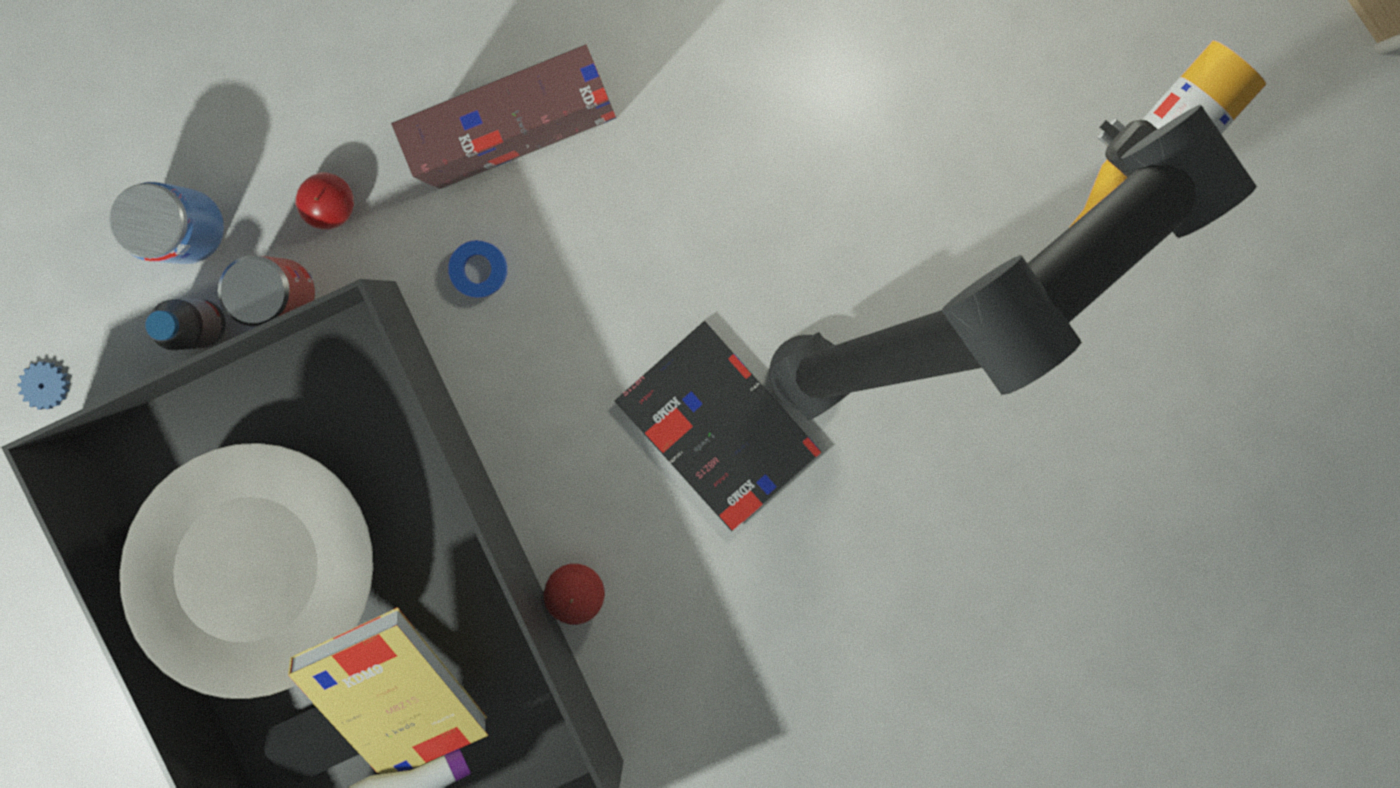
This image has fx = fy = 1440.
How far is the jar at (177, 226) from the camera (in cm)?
155.3
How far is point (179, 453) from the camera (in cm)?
160.8
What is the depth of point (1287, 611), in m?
1.625
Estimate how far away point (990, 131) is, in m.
1.590
